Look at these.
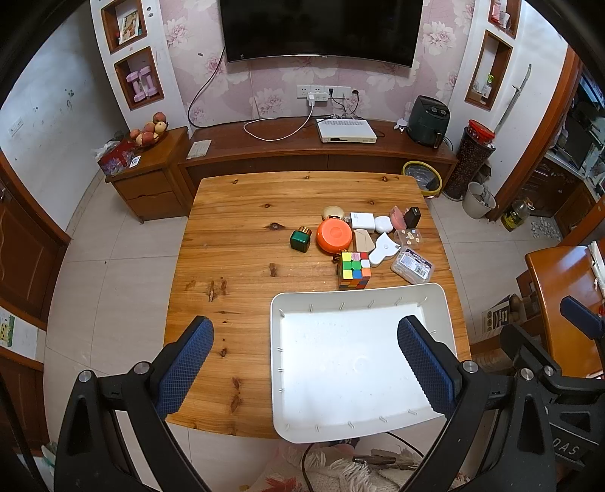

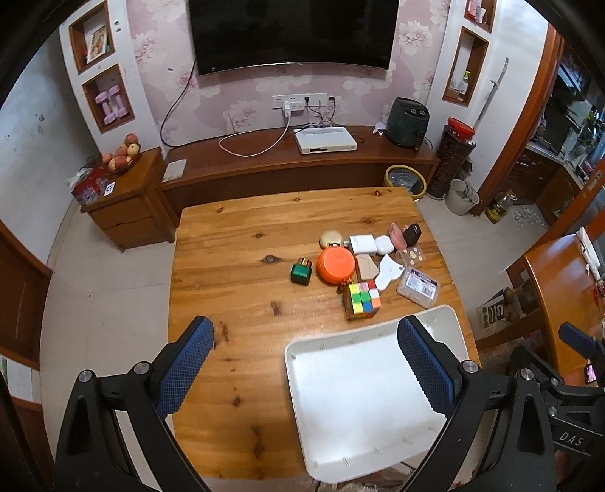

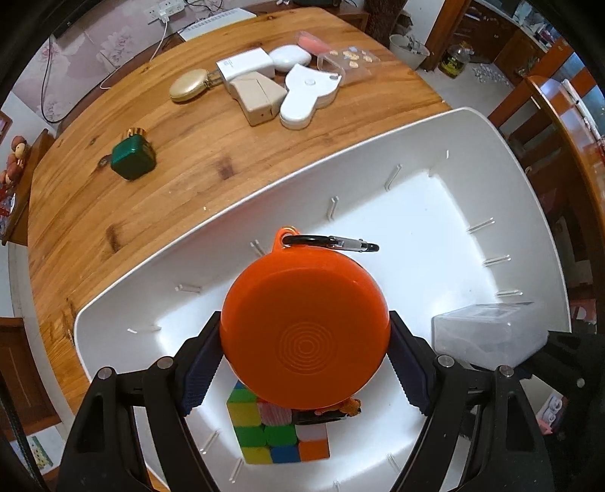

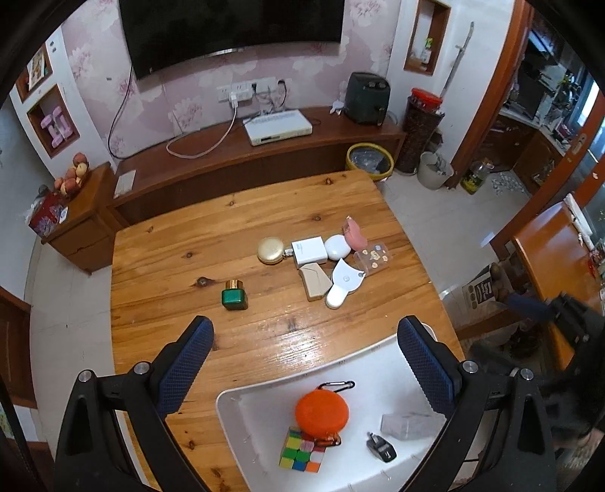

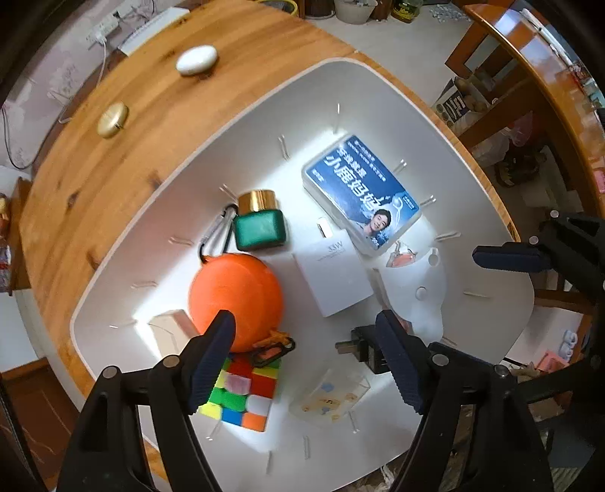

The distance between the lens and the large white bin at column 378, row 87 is 12 centimetres.
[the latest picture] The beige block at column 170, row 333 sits 17 centimetres from the camera.
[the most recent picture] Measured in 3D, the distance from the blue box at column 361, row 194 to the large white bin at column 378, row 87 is 8 centimetres.
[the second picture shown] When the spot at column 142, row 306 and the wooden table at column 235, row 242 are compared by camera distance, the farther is the spot at column 142, row 306.
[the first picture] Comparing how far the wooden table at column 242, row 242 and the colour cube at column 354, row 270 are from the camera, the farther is the wooden table.
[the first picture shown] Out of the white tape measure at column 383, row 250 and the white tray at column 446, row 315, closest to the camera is the white tray.
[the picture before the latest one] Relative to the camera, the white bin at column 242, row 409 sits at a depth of 29 centimetres.
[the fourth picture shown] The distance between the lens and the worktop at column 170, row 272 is 40 centimetres.
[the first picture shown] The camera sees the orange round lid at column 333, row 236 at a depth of 47 centimetres.
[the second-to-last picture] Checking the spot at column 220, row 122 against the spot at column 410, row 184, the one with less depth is the spot at column 220, row 122.
